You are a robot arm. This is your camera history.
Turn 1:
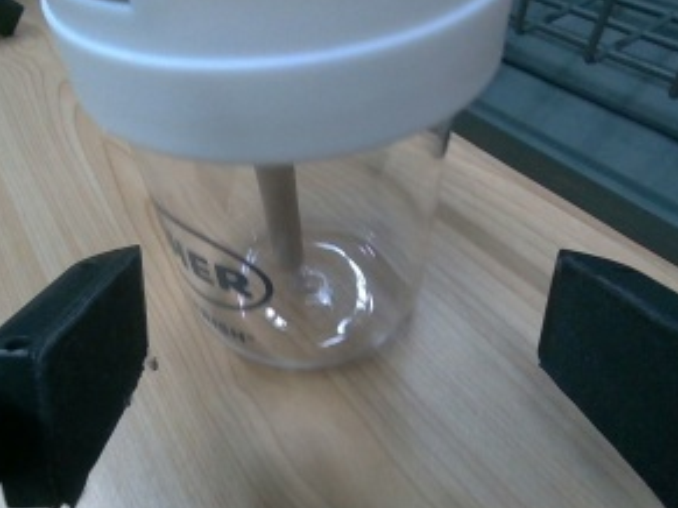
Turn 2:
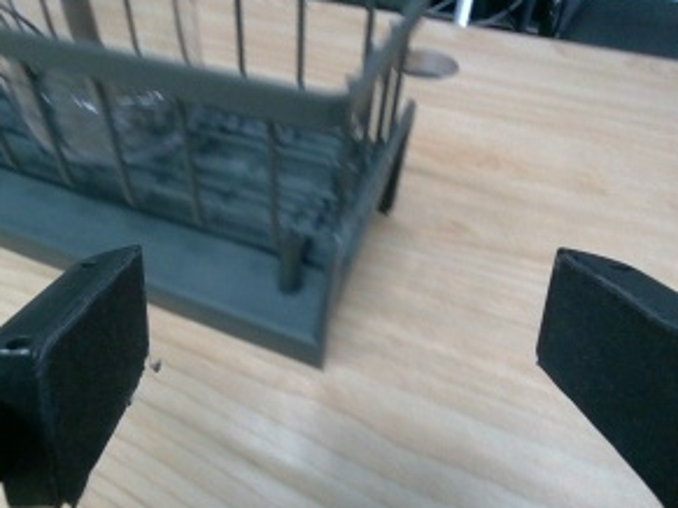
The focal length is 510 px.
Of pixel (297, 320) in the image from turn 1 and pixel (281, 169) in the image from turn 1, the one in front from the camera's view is pixel (281, 169) in the image from turn 1.
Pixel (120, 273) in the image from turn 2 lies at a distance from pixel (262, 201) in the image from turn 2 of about twelve centimetres.
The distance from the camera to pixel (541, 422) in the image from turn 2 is seventeen centimetres.
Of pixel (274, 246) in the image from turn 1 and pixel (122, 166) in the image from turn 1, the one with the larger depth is pixel (122, 166) in the image from turn 1.
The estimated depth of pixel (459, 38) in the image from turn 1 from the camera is eight centimetres.
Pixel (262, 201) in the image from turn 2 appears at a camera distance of twenty centimetres.
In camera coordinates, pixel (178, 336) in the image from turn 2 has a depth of nineteen centimetres.
